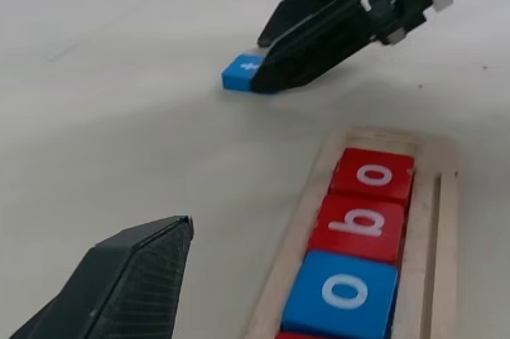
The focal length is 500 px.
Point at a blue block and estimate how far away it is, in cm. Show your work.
Pixel: (341, 298)
Endpoints: (292, 289), (393, 307)
Span in pixels = sqrt((393 - 292)^2 + (307 - 289)^2) = 103 px
Real span: about 2.9 cm
Depth = focal length * real span / span in pixels = 500 * 2.9 / 103 = 14.1 cm
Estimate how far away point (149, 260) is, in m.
0.078
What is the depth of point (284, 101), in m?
0.254
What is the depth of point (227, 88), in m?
0.267
